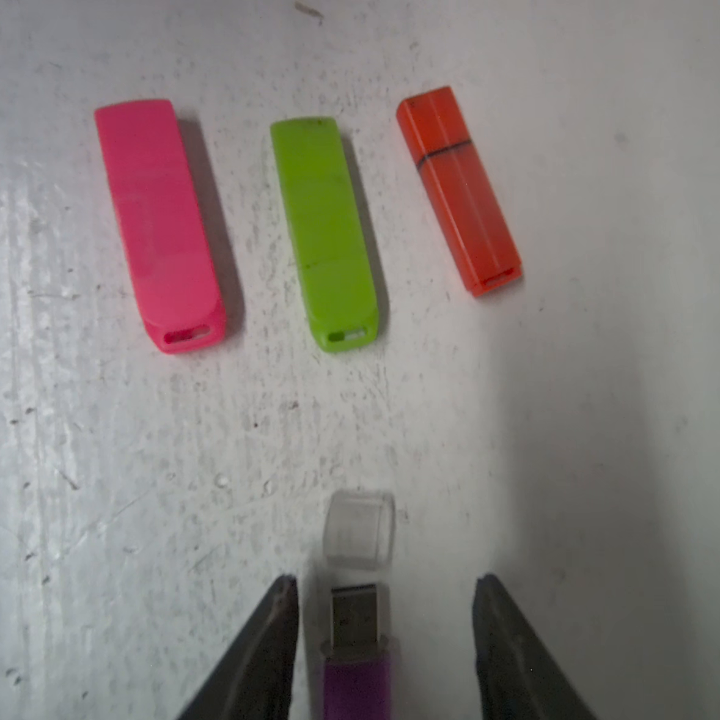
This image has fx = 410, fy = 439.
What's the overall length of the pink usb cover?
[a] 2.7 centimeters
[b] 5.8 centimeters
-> b
